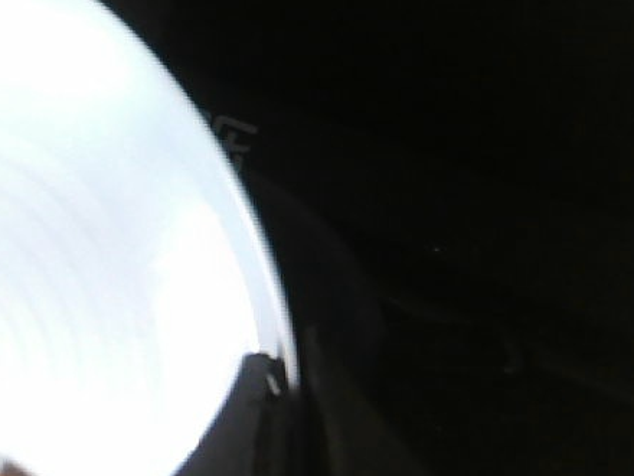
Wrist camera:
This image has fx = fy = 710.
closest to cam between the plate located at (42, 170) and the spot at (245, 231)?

Going with the spot at (245, 231).

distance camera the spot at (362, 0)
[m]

0.203 meters from the camera.

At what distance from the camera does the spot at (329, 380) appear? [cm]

That's 10.1 centimeters.

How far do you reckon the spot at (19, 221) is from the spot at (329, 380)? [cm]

Around 8.1 centimeters, point to point.

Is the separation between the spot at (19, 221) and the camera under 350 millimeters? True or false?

True

